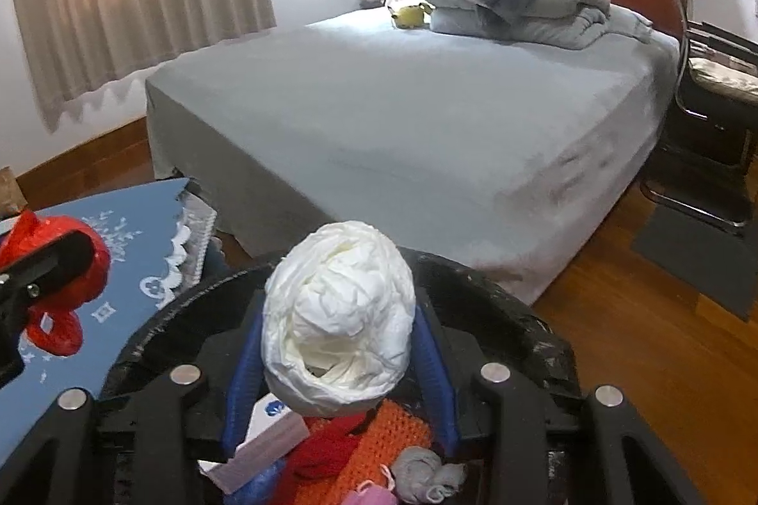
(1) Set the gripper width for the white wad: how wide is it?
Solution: 0.041m.
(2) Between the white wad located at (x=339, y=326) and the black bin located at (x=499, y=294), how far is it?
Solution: 0.231m.
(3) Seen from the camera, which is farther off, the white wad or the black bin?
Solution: The black bin.
